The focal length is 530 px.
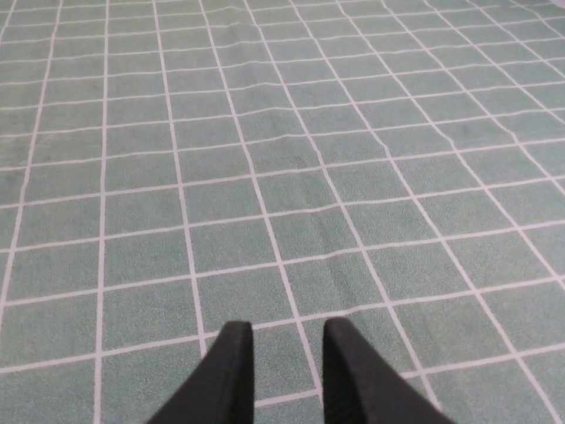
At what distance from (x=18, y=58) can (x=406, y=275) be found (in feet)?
1.270

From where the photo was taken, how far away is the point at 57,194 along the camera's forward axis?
0.333m

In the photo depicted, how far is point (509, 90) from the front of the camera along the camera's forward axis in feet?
1.465

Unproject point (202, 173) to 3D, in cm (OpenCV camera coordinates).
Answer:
(-5.4, -2.6, 35.4)

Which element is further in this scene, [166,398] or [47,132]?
[47,132]

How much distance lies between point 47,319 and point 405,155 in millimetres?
250

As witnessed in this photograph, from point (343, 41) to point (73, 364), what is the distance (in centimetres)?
38.6

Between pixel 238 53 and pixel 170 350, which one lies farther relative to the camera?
pixel 238 53

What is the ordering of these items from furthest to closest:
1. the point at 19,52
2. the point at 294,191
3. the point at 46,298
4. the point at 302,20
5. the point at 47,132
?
1. the point at 302,20
2. the point at 19,52
3. the point at 47,132
4. the point at 294,191
5. the point at 46,298

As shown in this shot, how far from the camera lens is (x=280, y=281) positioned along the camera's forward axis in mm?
285

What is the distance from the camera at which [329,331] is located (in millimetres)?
108

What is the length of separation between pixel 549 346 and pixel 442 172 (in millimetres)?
138

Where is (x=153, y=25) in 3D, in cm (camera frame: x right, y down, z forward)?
(-12.7, -18.4, 52.7)

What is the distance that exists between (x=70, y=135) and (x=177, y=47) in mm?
155

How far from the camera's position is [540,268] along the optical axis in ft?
0.980

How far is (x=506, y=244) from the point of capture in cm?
31.2

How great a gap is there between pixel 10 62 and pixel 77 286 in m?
0.281

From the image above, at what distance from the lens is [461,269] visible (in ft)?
0.971

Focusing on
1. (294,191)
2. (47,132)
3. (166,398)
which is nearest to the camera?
(166,398)

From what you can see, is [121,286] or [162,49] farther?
[162,49]

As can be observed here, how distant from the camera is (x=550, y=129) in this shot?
0.404 meters

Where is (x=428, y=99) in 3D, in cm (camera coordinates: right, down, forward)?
(11.7, -9.0, 43.3)

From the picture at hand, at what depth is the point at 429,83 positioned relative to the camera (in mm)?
452
